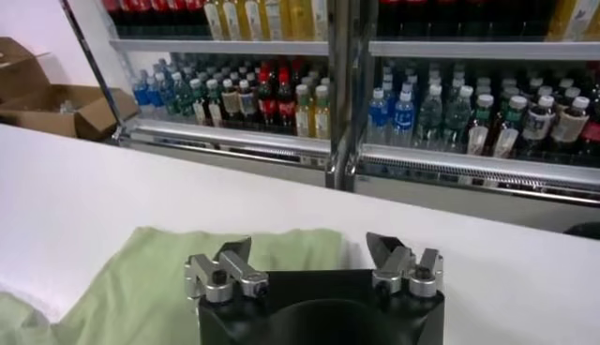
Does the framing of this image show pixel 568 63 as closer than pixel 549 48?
No

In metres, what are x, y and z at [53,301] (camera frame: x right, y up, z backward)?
(-0.178, -0.089, -0.219)

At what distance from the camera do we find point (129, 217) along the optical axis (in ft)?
0.92

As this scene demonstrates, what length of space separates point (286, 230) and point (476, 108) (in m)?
0.84

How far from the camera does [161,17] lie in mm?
1063

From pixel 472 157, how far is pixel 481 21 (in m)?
0.37

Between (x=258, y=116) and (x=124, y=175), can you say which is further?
(x=258, y=116)

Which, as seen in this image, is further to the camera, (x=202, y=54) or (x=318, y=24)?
(x=202, y=54)

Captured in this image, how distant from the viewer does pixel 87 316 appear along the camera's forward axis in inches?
8.12

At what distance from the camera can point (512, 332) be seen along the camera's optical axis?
17.8cm

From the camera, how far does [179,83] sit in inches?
46.46

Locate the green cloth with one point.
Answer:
(157,278)

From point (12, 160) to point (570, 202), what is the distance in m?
1.16

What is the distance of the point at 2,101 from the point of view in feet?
6.94

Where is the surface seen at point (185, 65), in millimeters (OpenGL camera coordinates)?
(-492, 460, -1284)

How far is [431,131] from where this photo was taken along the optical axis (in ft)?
3.14

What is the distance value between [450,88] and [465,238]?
825mm

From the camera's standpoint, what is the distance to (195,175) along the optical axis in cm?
32.2
